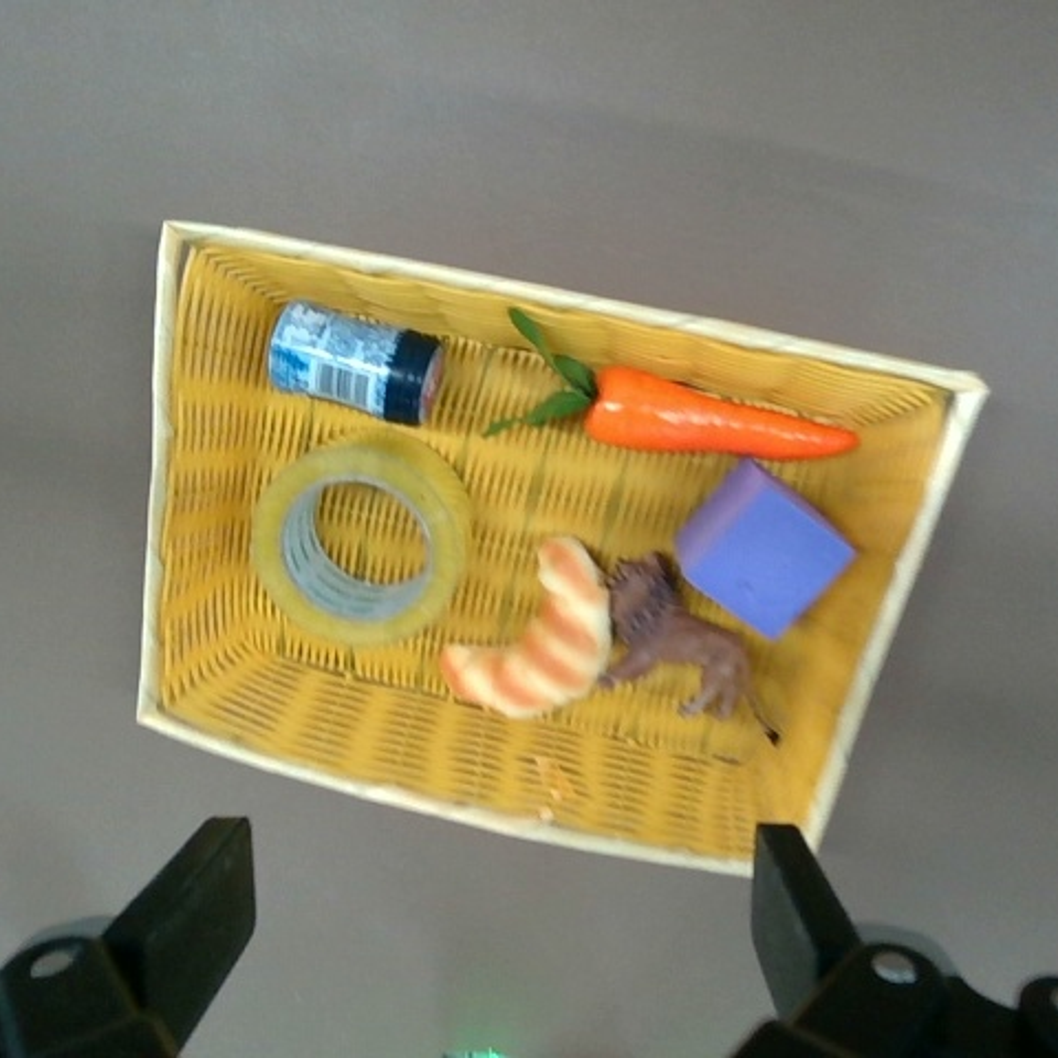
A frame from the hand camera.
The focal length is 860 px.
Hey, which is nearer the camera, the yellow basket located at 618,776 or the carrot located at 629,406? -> carrot
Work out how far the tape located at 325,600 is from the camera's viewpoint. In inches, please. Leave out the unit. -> 18
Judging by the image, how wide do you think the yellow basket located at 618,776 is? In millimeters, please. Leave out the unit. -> 383
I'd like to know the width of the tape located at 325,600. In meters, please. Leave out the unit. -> 0.12
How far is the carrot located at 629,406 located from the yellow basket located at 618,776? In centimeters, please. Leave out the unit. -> 22
